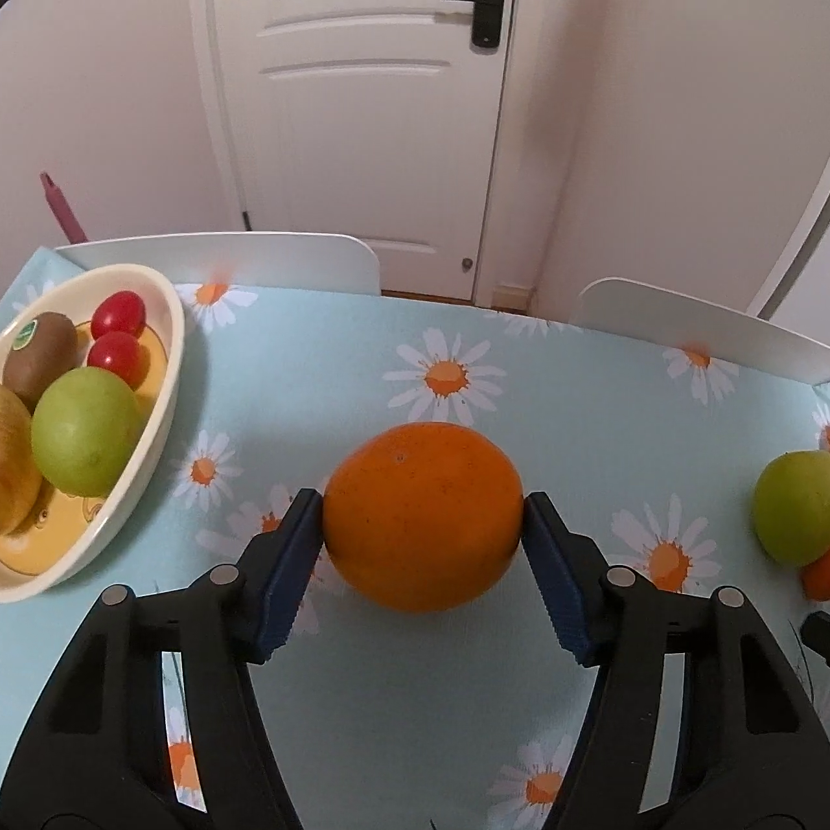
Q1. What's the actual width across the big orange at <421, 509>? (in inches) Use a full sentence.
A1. The real width of the big orange at <421, 509> is roughly 2.1 in.

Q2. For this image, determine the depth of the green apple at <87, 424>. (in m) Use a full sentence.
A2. Along the camera's viewing axis, the green apple at <87, 424> is 0.101 m out.

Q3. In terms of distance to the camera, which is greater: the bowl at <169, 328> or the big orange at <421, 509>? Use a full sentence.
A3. Of the bowl at <169, 328> and the big orange at <421, 509>, the camera is farther from the bowl.

